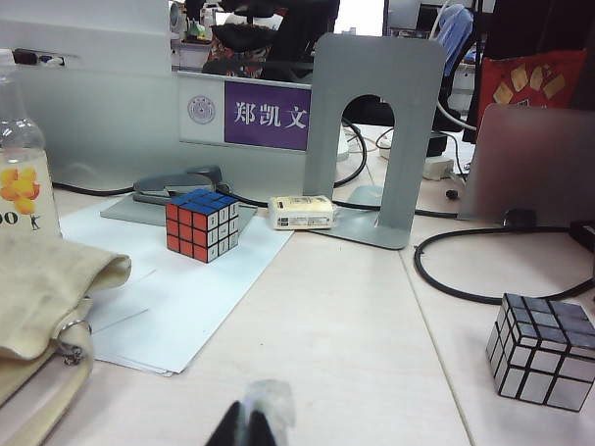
how much do we shift the wrist sideways to center the fingers on the cube at column 200, row 223
Left by 8.9 centimetres.
how far do the fingers have to go forward to get to the cube at column 200, row 223
33.8 centimetres.
